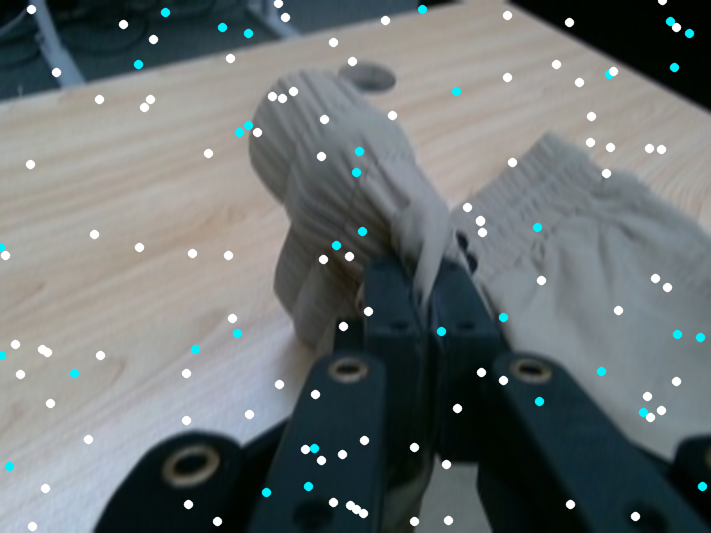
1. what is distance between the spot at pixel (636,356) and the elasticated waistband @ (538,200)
approximately 11.2 centimetres
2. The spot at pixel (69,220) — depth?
approximately 27.4 centimetres
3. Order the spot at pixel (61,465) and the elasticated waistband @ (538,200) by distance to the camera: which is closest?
the spot at pixel (61,465)
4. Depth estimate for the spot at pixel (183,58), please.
approximately 161.9 centimetres
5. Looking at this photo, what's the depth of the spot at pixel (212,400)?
approximately 21.5 centimetres
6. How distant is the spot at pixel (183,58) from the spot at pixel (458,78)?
approximately 147.0 centimetres
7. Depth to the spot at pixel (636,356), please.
approximately 24.8 centimetres
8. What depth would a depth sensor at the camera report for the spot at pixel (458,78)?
approximately 42.2 centimetres
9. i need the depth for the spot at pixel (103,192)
approximately 29.1 centimetres
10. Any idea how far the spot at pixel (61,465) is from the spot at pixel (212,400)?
approximately 6.1 centimetres
